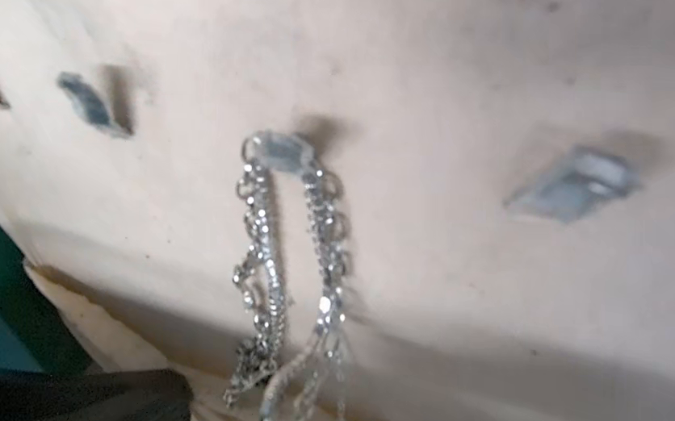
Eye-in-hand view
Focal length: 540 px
Of the hook seen at 275,152 and the point at 534,377, the one sitting further away is the point at 534,377.
The vector from the point at 321,67 to the hook seen at 275,152 has a length of 1.9 cm.
Measured in 3D, the distance from the point at 136,214 to the point at 534,377 is 9.2 cm.
Taking depth into account, the point at 568,391 and the point at 309,238 are 5.8 cm apart.
